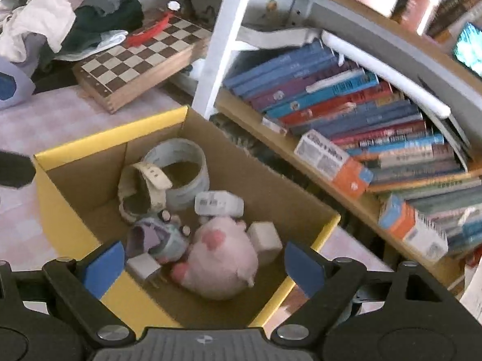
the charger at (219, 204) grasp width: 29 mm.
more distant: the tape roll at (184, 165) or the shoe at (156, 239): The tape roll.
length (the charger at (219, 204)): 61 mm.
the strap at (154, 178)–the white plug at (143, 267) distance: 96 mm.
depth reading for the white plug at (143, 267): 301 mm.
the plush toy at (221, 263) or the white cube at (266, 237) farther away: The white cube.
